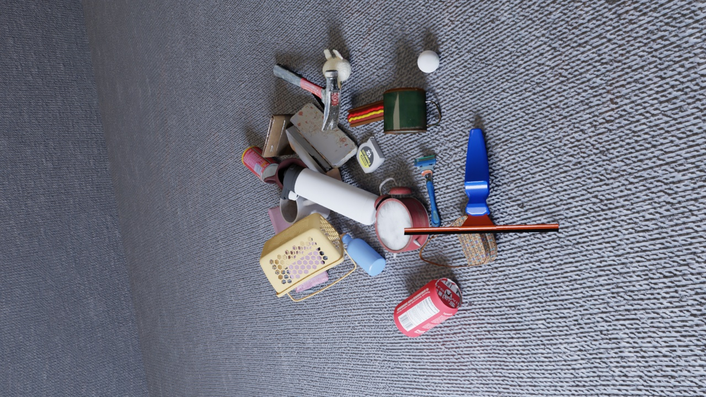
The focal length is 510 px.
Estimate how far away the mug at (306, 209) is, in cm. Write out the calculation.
Edges: (281, 214), (329, 209)
Actual size ~ 11.8 cm
Apparent size = sqrt((329 - 281)**2 + (214 - 209)**2) = 48 px
Depth = focal length * actual size / apparent size = 510 * 11.8 / 48 = 125.4 cm
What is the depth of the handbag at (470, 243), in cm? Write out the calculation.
Edges: (419, 251), (497, 246)
Actual size ~ 14.8 cm
Apparent size = sqrt((497 - 419)**2 + (251 - 246)**2) = 78 px
Depth = focal length * actual size / apparent size = 510 * 14.8 / 78 = 96.8 cm
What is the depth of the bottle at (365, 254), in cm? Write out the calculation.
Edges: (341, 235), (382, 271)
Actual size ~ 12.2 cm
Apparent size = sqrt((382 - 341)**2 + (271 - 235)**2) = 55 px
Depth = focal length * actual size / apparent size = 510 * 12.2 / 55 = 113.1 cm
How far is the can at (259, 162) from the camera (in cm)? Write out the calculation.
Edges: (242, 154), (274, 179)
Actual size ~ 11.7 cm
Apparent size = sqrt((274 - 242)**2 + (179 - 154)**2) = 41 px
Depth = focal length * actual size / apparent size = 510 * 11.7 / 41 = 145.5 cm
